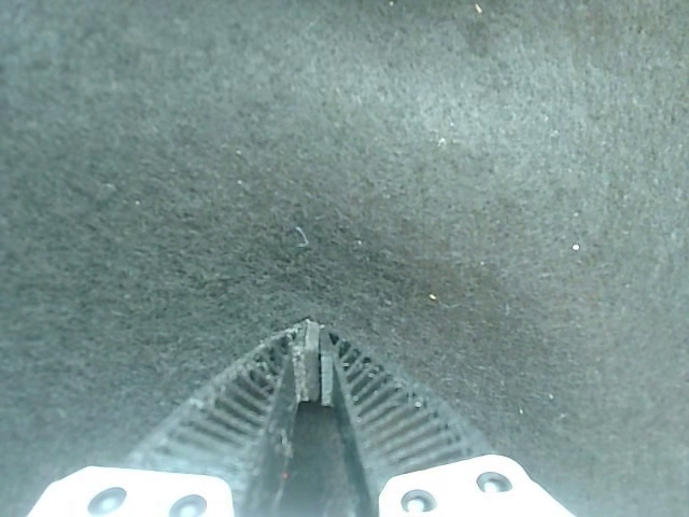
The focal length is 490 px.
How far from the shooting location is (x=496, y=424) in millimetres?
131

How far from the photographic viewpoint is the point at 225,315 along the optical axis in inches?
4.88

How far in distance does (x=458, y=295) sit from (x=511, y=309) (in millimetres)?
15

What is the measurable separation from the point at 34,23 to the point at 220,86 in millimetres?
45

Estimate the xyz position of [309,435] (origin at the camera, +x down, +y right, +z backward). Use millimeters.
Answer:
(48, -8, -127)

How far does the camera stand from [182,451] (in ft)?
0.303

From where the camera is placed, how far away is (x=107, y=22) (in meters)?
0.120

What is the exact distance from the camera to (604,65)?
13.4cm

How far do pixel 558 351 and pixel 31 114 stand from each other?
5.73 inches

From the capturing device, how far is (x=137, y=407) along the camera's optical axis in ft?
0.400

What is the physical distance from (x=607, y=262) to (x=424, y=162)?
0.186 ft

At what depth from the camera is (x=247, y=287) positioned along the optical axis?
4.91 inches

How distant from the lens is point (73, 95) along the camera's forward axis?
0.120 metres

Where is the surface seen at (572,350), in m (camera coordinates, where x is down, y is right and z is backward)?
(0.026, 0.062, -0.130)

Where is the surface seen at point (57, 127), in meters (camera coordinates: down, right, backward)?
(-0.030, -0.068, -0.119)

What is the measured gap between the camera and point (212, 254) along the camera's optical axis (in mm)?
124

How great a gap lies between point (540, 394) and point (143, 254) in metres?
0.109

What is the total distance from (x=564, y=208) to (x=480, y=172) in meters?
0.025
